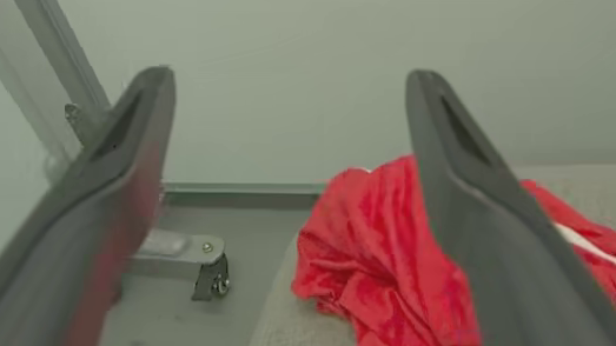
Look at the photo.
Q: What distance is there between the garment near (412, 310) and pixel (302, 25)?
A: My estimate is 44.5 cm.
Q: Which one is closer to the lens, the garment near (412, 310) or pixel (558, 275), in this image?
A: Pixel (558, 275) is nearer the lens.
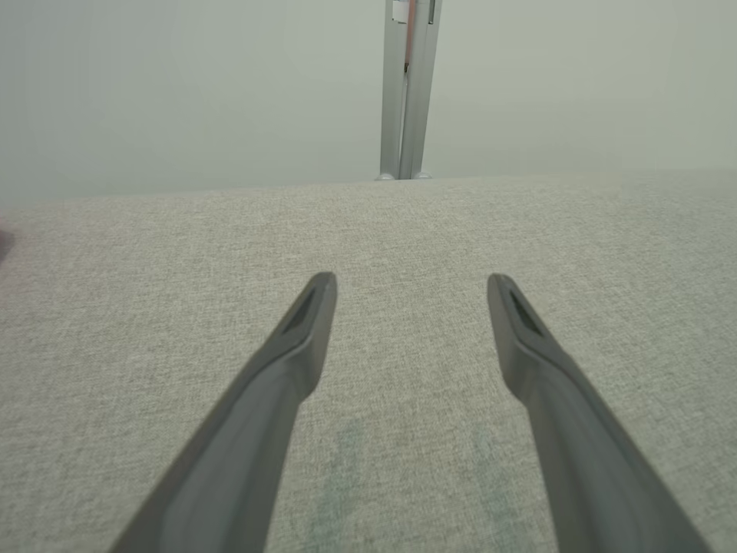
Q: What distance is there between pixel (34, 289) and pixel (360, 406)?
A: My estimate is 18.6 cm.
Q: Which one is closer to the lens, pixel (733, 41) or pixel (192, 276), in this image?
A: Pixel (192, 276) is nearer the lens.
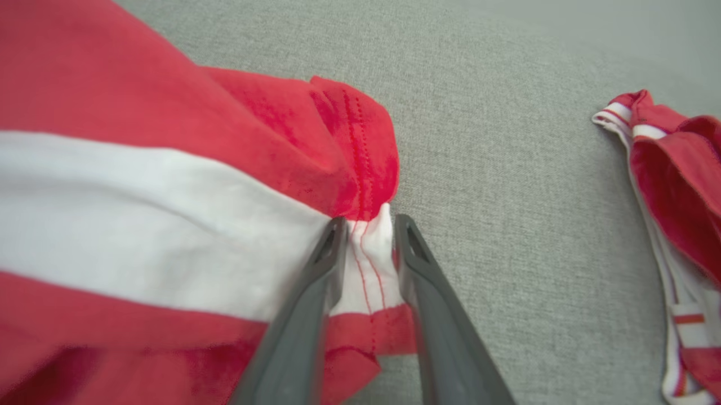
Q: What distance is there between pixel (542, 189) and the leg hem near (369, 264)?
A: My estimate is 9.9 cm.
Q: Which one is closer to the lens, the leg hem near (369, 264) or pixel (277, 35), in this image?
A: The leg hem near (369, 264) is nearer the lens.
